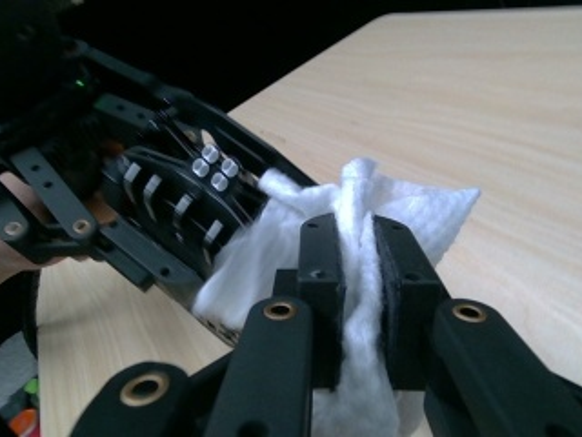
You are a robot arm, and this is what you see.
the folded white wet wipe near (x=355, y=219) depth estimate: 9.7 cm
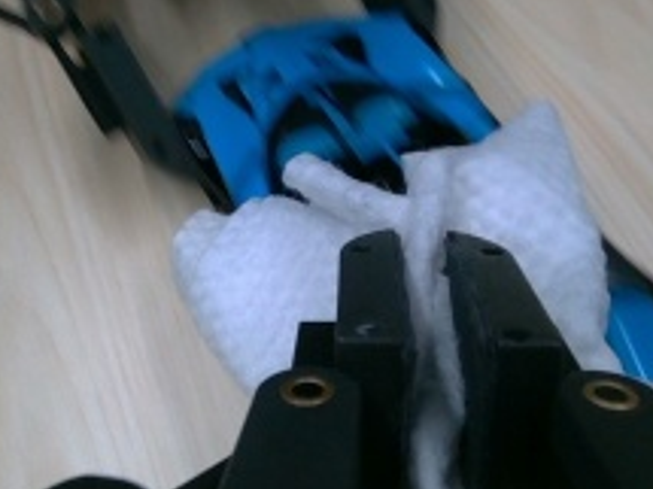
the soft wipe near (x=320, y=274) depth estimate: 9.8 cm
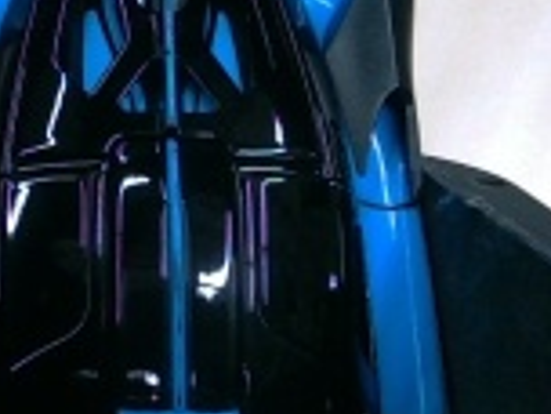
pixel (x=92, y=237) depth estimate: 7.7 cm
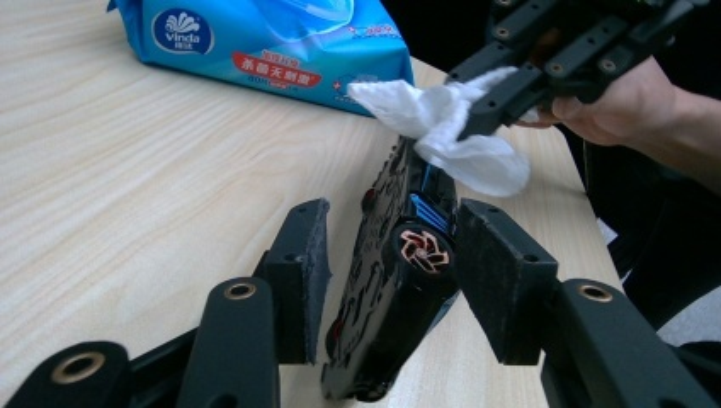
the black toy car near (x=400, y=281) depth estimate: 7.9 cm
